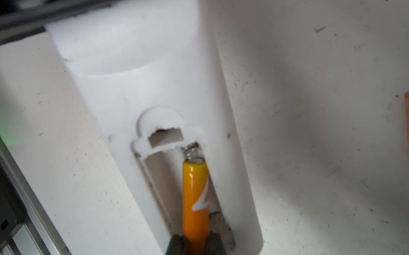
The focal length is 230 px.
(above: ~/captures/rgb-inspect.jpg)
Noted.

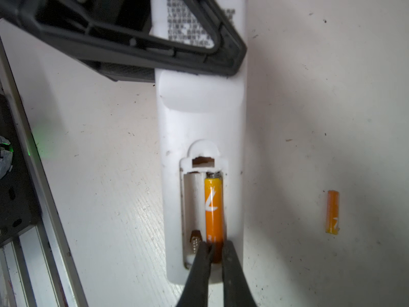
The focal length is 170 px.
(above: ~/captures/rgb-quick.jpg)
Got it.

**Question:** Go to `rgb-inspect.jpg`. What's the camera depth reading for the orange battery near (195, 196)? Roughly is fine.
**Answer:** 0.09 m

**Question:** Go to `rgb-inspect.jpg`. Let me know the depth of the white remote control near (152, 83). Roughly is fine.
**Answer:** 0.07 m

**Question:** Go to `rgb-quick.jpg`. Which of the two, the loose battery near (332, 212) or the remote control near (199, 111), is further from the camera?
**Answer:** the loose battery

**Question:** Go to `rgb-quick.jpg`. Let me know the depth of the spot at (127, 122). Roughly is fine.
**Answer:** 0.24 m

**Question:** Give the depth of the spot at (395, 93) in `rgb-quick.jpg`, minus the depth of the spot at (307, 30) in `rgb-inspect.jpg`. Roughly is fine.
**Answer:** 0.03 m

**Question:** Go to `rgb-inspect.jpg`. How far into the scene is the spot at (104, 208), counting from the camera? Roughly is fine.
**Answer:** 0.21 m

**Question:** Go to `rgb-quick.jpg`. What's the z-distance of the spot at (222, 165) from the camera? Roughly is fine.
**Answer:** 0.09 m

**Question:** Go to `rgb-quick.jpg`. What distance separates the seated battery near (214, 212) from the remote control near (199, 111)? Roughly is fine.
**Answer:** 0.05 m

